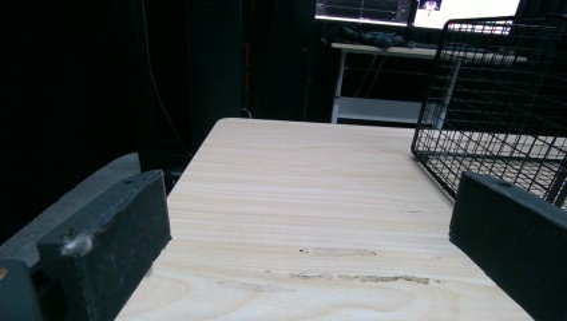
Q1. The spot at <312, 174> is how far from the camera in metres? Use a full sentence.
A1. The estimated depth of the spot at <312, 174> from the camera is 0.333 meters.

Q2. Report the depth value at the spot at <427, 171>. In metres, please. Use a full sentence.
A2. The estimated depth of the spot at <427, 171> from the camera is 0.357 meters.

Q3. Estimate the distance between the camera and the spot at <357, 162>. In metres, please. Use a full sentence.
A3. Along the camera's viewing axis, the spot at <357, 162> is 0.370 meters out.

Q4. Is the distance from the camera to the spot at <405, 19> smaller than the distance from the camera to the spot at <400, 209>? Yes or no?
A4. No

